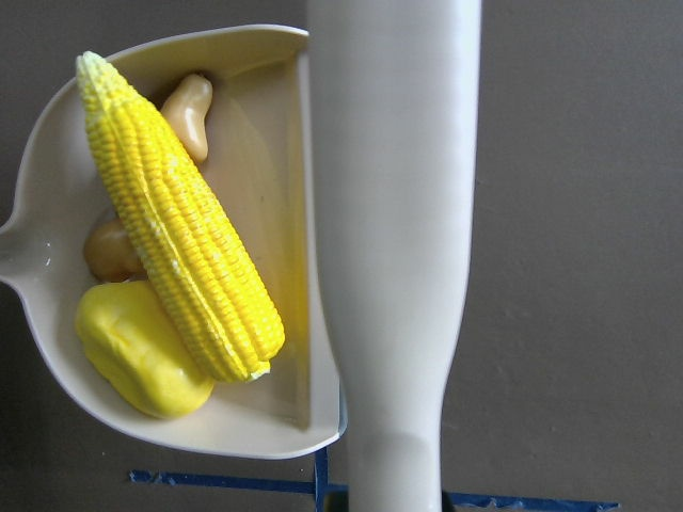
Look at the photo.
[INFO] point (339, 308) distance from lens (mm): 104
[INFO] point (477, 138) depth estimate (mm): 313
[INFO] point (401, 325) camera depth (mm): 100
